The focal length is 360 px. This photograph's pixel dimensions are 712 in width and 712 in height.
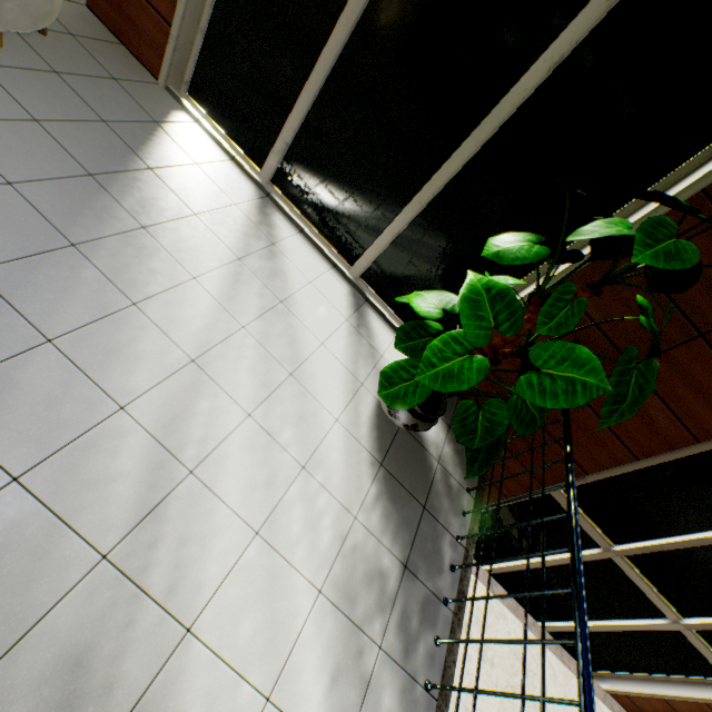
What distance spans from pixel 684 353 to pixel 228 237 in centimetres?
390

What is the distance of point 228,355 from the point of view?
247 cm

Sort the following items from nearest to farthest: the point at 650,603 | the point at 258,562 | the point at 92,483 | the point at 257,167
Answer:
the point at 92,483, the point at 258,562, the point at 257,167, the point at 650,603

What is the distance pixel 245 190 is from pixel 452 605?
13.1 ft

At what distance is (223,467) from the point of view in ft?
6.77

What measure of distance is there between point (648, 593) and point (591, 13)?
606 cm

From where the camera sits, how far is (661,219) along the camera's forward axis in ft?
5.31

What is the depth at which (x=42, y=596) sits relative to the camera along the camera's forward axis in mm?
1398

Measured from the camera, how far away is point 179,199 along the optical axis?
116 inches

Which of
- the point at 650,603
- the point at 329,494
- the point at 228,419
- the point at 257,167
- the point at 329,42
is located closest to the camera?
the point at 228,419

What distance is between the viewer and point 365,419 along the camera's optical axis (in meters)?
2.95

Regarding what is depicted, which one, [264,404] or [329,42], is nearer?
[264,404]

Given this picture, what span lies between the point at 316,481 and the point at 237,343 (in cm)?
112

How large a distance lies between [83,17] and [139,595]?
4942mm

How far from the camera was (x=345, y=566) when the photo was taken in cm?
221

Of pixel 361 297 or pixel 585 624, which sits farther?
pixel 361 297

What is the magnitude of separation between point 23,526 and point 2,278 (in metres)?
1.28

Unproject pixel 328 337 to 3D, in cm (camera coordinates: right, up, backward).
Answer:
(-24, 16, -320)

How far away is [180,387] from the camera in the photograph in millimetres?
2152

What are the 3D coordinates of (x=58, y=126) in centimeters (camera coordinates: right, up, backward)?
(-216, 166, -258)

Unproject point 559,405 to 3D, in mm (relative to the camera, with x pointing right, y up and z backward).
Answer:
(997, -243, -1748)

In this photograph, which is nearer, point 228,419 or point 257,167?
point 228,419

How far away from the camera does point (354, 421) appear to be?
287 cm
